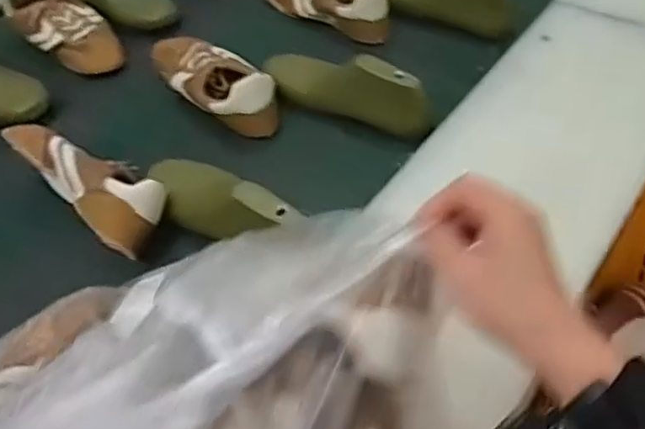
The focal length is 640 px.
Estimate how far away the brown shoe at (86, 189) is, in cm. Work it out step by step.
Opposite edges: (0, 132), (156, 227)
True size parallel to the image plane ≈ 21.5 cm
Apparent size = sqrt((156 - 0)^2 + (227 - 132)^2) = 183 px
Distance from the camera = focal length * true size / apparent size = 640 * 21.5 / 183 = 75.2 cm
